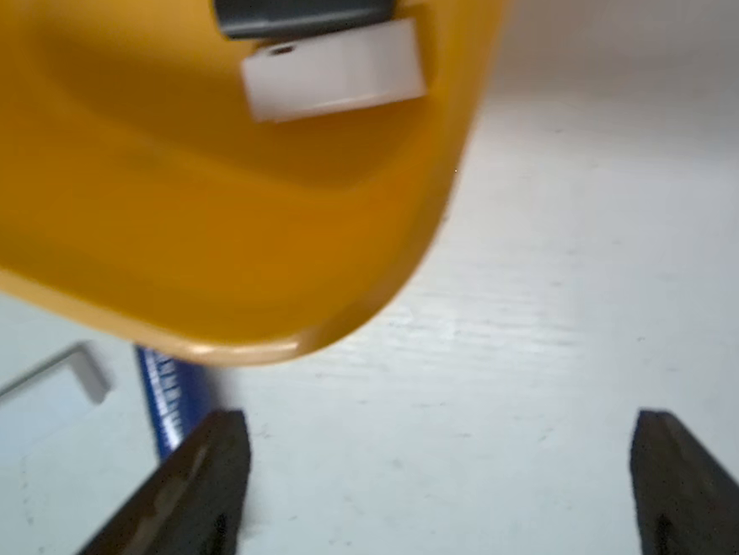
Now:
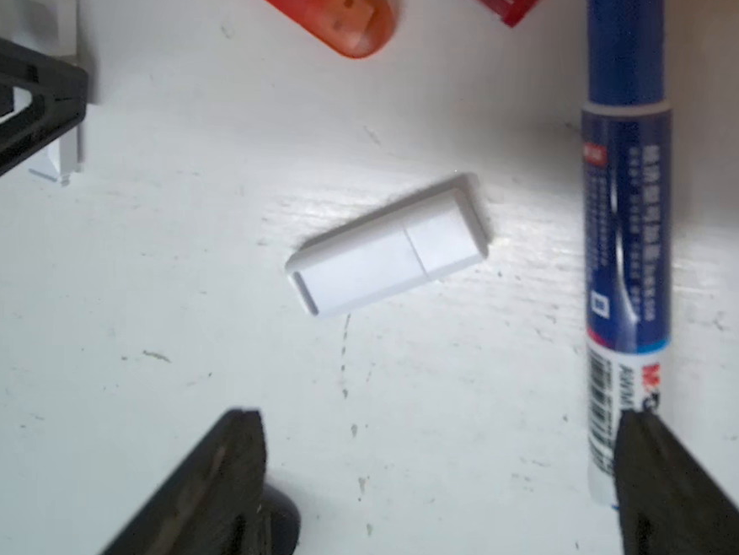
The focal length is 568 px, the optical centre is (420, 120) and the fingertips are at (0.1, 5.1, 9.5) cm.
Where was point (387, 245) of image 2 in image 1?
[27, 400]
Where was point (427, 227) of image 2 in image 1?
[51, 384]
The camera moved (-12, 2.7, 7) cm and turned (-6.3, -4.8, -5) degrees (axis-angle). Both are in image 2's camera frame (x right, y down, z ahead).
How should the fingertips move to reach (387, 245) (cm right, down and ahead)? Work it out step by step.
Match in image 1: (27, 400)
Lens distortion: small
Without the rotation = (27, 400) rotated by (6.3, 4.8, 5) degrees = (90, 285)
Disparity in x = 90 - 387 = -297 px
Pixels from centre = 90 - 420 = -330 px
Depth = (focal length * move right - pixels from centre * move ahead) / disparity = (568 * (-12) - (-330) * 7) / (-297) = (-6816 - (-2310)) / (-297) = -4506 / (-297) = 15.2 cm
Right of the camera ~ -0.9 cm
Down from the camera ~ 3.1 cm
From the fingertips = (right, down, depth) - fingertips = (-0.9, 3.1, 15.2) - (0.1, 5.1, 9.5) = (-1.0, -2.0, 5.7) cm
If I closed now, would that point be between the fingertips? no
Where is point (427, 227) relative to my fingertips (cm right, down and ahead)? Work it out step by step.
Match in image 1: (51, 384)
Lens distortion: small
Without the rotation = (51, 384) rotated by (6.3, 4.8, 5) degrees = (111, 273)
Disparity in x = 111 - 427 = -316 px
Pixels from centre = 111 - 420 = -309 px
Depth = (focal length * move right - pixels from centre * move ahead) / disparity = (568 * (-12) - (-309) * 7) / (-316) = (-6816 - (-2163)) / (-316) = -4653 / (-316) = 14.7 cm
Right of the camera ~ 0.2 cm
Down from the camera ~ 2.6 cm
From the fingertips = (right, down, depth) - fingertips = (0.2, 2.6, 14.7) - (0.1, 5.1, 9.5) = (0.1, -2.5, 5.2) cm
If I closed now, would that point be between the fingertips? no
